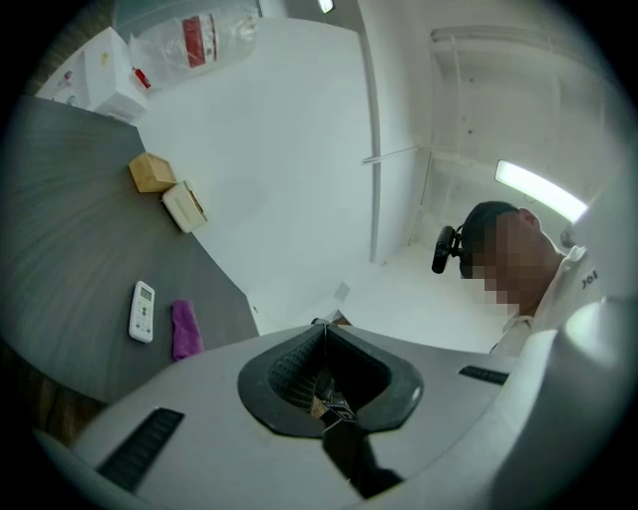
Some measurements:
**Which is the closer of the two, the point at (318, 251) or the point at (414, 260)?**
The closer one is the point at (318, 251).

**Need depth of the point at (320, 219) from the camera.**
Close to 1.076 meters.

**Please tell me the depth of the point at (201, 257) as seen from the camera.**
About 0.634 meters.

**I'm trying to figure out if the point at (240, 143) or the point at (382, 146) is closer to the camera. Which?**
The point at (240, 143) is nearer.

